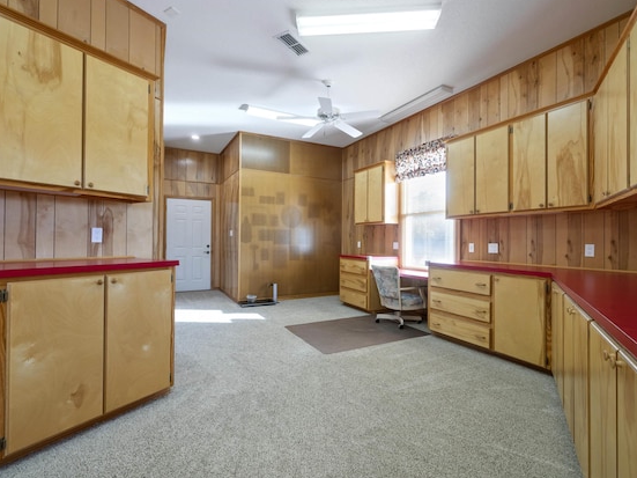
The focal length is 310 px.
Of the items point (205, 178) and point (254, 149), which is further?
point (205, 178)

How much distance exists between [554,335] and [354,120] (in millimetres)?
3937

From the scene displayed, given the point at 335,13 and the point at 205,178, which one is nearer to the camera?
the point at 335,13

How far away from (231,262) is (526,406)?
505 centimetres

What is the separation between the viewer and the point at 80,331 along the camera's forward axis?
1.73 m

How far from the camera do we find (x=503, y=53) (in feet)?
10.3

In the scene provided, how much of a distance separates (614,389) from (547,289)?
182 centimetres

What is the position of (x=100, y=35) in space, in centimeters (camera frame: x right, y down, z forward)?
(-158, -147, 227)

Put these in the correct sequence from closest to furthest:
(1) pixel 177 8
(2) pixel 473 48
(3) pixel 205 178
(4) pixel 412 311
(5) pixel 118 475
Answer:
(5) pixel 118 475
(1) pixel 177 8
(2) pixel 473 48
(4) pixel 412 311
(3) pixel 205 178

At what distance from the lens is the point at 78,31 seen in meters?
2.15

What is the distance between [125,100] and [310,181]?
13.7 ft

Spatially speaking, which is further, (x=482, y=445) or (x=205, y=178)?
(x=205, y=178)

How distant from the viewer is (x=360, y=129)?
5.47 meters

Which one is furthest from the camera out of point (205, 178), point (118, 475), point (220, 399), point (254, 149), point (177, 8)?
point (205, 178)

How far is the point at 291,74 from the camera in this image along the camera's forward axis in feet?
12.0

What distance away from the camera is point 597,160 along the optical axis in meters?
2.38

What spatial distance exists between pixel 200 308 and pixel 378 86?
420 cm

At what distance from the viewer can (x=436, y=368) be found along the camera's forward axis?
269 centimetres

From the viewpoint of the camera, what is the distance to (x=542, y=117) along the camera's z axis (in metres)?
2.83

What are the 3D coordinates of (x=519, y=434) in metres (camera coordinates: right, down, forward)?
(1.15, 1.12, 1.77)

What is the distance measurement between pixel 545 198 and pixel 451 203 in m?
0.99

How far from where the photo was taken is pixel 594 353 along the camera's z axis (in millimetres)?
1228

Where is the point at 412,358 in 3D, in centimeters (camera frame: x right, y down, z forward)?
(88, 112, 292)
